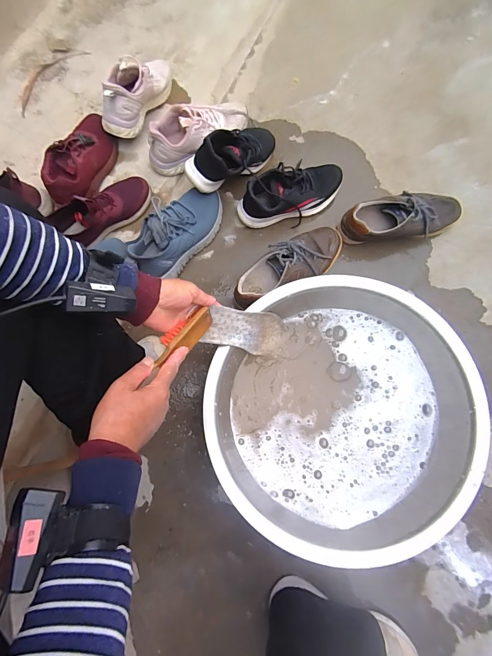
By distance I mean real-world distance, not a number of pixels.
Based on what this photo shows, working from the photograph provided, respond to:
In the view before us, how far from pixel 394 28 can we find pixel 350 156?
41.8 centimetres

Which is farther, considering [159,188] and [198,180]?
[159,188]

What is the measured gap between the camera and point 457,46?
34.57 inches

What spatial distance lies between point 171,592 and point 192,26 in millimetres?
1350

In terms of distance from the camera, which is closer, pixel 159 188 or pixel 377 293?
pixel 377 293

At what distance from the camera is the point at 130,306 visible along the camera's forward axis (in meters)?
0.356

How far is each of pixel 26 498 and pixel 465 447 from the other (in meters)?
0.614

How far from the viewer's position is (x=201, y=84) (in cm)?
84.2

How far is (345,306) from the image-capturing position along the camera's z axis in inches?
25.45

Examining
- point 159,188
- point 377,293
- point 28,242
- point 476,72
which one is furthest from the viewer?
point 476,72

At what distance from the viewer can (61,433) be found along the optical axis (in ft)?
2.152

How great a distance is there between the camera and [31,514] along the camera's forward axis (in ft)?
0.860

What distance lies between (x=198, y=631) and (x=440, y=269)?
34.04 inches

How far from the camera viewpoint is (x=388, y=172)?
794 mm

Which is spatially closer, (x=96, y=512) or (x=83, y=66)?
(x=96, y=512)

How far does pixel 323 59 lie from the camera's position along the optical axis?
0.843 meters

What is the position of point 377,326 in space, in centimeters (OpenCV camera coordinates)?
(25.9, -0.3, 64.1)

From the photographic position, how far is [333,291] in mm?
602

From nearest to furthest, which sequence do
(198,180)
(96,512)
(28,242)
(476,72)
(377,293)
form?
(96,512), (28,242), (377,293), (198,180), (476,72)

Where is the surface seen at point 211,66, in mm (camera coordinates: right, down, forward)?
(-91, -688, 850)

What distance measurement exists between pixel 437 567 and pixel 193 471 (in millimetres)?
482

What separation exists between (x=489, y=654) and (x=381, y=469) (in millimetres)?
352

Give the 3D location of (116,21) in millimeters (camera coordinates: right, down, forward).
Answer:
(-353, -834, 880)
